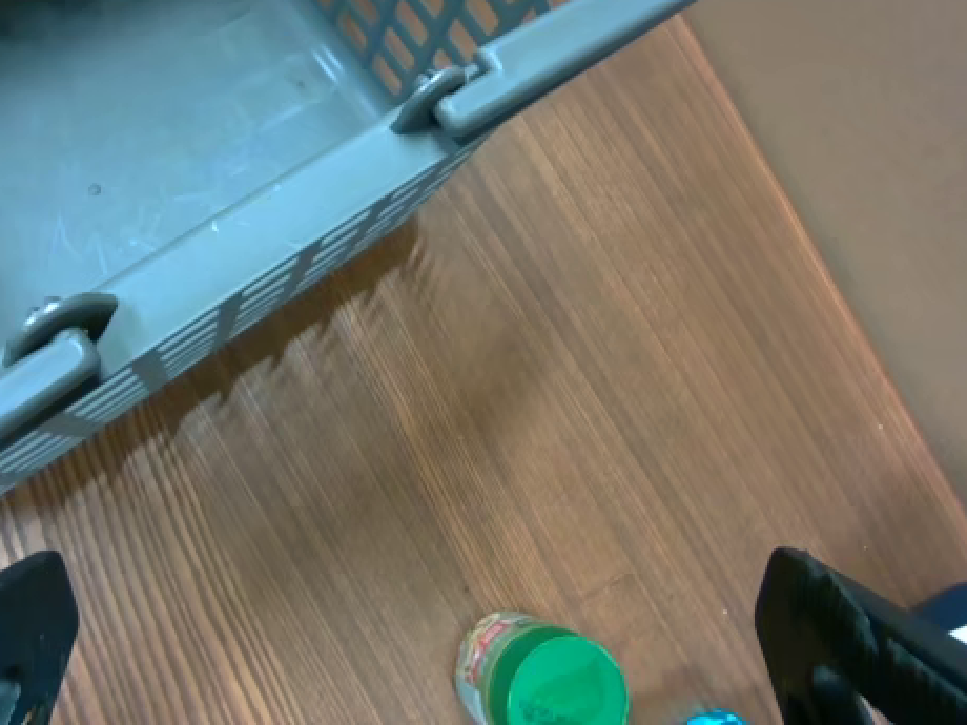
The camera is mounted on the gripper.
how far to the grey plastic basket seen at (131, 143) from gripper tips in each direction
Left 16.6 cm, up 0.6 cm, forward 33.1 cm.
how far to the green lid seen at (570, 690) from gripper tips in each direction
Right 7.5 cm, down 22.6 cm, forward 15.5 cm.
